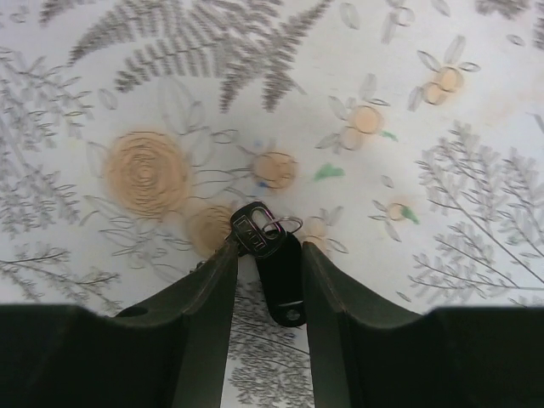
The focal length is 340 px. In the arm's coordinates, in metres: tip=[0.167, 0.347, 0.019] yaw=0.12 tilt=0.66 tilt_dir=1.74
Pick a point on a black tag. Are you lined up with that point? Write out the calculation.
Black tag: at (281, 276)
Going straight down, the gripper lands at: (269, 248)
Gap right in the image ≈ 0.005 m
Gap up in the image ≈ -0.014 m
Image right, in the arm's axes = (cos(yaw), sin(yaw)) = (cos(0.12), sin(0.12)) = (0.993, 0.120)
Image up, in the arm's axes = (-sin(yaw), cos(yaw)) = (-0.120, 0.993)
Move = gap right × image right + gap up × image up = 0.005 × (0.993, 0.120) + (-0.014) × (-0.120, 0.993) = (0.007, -0.013) m
Goal = tip + move = (0.167, 0.347) + (0.007, -0.013) = (0.174, 0.334) m
Distance to move = √(0.007² + (-0.013)²) = 0.015 m
Lined up (within 0.02 m)? 0.015 < 0.02, so yes
